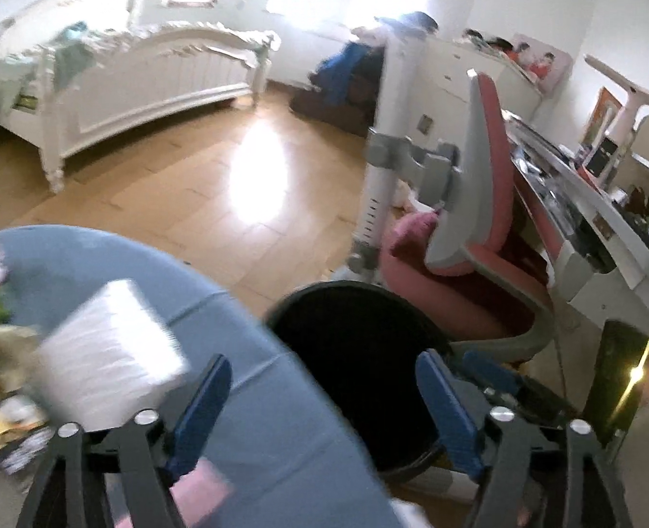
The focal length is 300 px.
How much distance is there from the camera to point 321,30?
2.485 meters

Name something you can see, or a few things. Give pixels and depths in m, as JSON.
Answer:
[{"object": "blue-clothed table", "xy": [282, 441], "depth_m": 0.152}, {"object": "white tissue pack", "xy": [111, 344], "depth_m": 0.139}]

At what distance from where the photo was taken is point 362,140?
7.650 feet

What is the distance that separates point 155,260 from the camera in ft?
0.704

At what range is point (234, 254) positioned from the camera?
102.0 cm

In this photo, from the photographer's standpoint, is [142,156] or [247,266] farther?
[142,156]

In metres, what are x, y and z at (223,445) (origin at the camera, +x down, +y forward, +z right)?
(0.102, 0.140, -0.058)

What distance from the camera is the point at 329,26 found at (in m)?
2.432

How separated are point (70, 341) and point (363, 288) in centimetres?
36.1

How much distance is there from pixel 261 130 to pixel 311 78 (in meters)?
0.852

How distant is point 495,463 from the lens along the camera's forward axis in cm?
5.1

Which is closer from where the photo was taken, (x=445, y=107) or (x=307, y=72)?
(x=445, y=107)

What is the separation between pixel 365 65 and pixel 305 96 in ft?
2.011

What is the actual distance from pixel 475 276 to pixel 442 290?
0.075 meters

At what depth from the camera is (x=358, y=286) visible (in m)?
0.421

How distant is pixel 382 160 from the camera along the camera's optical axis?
0.574 metres

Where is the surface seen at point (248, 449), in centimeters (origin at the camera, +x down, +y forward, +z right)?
(10.5, 14.2, -4.4)

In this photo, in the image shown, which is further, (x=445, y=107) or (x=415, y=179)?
(x=445, y=107)
